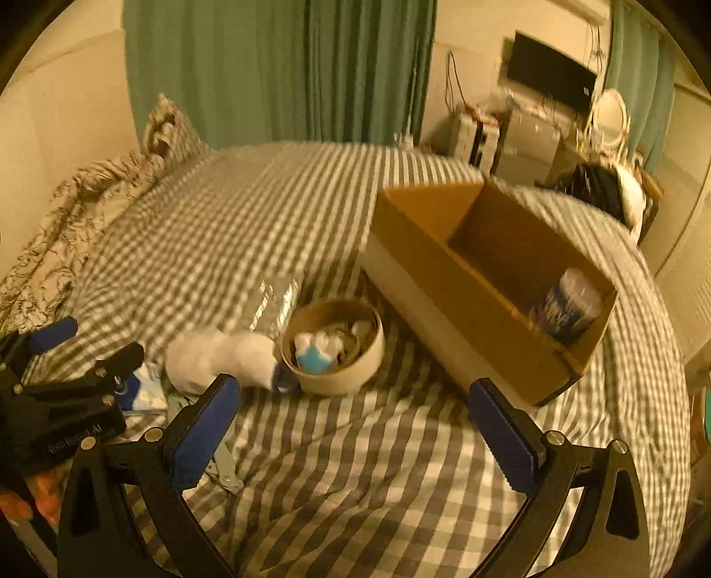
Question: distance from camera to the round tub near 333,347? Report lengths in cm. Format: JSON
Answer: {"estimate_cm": 21.9}

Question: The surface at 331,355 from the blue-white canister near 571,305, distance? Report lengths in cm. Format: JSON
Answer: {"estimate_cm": 23.2}

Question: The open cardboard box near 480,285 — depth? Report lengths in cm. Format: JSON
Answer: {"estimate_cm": 16.1}

